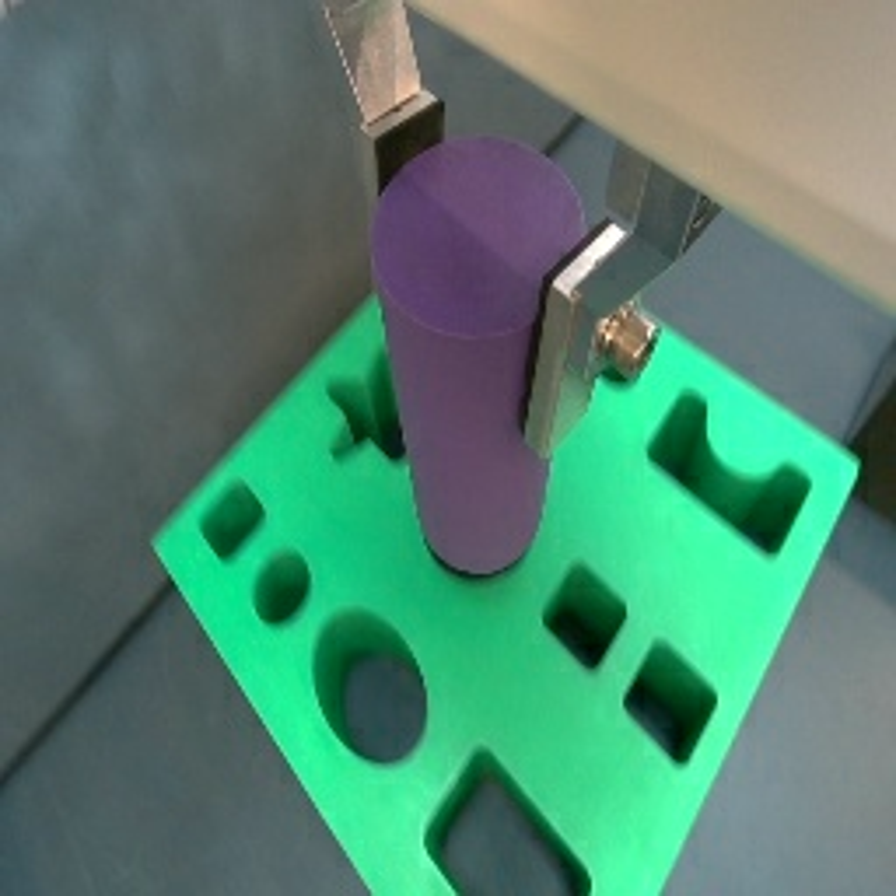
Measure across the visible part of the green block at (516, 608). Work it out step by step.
Real size: about 23.8 cm
Endpoints: (221, 465), (743, 719)
Size in the image = sqrt((743 - 221)^2 + (719 - 465)^2) = 581 px
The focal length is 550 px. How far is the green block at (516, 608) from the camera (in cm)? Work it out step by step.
Distance from the camera = focal length * real size / size in the image = 550 * 23.8 / 581 = 22.5 cm
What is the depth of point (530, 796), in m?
0.19
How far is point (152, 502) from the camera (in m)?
0.29
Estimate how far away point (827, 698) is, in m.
0.24
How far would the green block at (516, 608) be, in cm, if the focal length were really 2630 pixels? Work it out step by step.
Distance from the camera = focal length * real size / size in the image = 2630 * 23.8 / 581 = 107.7 cm
